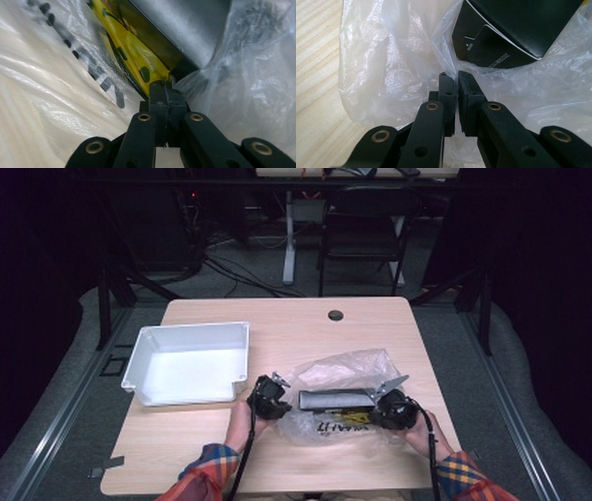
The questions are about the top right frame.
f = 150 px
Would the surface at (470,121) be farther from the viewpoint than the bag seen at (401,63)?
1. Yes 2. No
2.
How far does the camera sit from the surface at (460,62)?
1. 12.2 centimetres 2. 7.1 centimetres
1.
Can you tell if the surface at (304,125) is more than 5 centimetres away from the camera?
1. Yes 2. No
1.
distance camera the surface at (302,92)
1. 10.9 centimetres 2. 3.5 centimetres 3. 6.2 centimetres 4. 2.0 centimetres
1.
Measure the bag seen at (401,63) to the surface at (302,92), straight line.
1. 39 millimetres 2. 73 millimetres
2.
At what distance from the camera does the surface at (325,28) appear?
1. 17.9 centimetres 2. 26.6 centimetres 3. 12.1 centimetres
3.
